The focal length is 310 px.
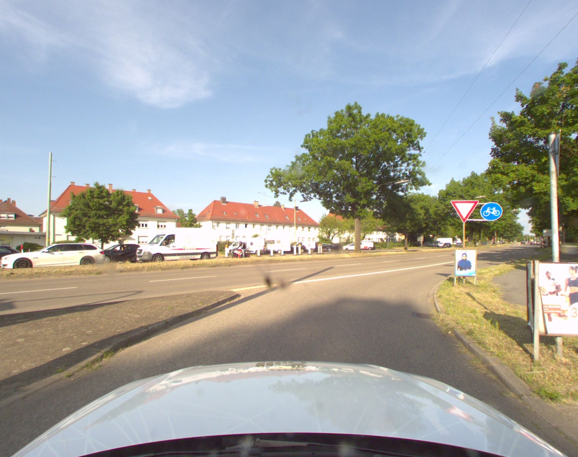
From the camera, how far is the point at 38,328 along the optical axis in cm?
490

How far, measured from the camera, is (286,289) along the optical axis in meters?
10.1

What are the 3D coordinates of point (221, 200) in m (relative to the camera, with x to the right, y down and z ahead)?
(-15.58, -6.16, 71.43)

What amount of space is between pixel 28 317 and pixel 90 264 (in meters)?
13.9

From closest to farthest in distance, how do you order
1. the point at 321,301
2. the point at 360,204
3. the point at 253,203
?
1. the point at 321,301
2. the point at 360,204
3. the point at 253,203

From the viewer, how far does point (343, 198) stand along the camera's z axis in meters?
29.0

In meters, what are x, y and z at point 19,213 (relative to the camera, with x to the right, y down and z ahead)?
(-57.89, -3.27, 64.87)

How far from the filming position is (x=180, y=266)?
55.1ft

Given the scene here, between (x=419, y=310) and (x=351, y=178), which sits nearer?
(x=419, y=310)

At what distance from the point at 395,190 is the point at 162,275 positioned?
30223 mm

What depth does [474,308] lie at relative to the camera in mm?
7112

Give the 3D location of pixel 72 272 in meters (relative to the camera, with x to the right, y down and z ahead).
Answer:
(-9.56, 1.93, 13.28)

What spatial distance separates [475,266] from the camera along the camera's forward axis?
2104cm

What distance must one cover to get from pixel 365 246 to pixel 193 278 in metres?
63.5

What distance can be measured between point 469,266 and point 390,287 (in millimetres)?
12947

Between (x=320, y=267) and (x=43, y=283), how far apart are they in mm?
13743

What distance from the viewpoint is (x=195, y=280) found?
12573 millimetres

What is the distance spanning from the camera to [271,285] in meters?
11.0

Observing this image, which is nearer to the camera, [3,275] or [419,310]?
[419,310]

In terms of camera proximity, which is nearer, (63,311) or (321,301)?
(63,311)

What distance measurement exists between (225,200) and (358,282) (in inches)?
2467

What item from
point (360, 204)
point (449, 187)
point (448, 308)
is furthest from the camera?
point (449, 187)

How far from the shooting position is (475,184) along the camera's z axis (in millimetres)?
59305
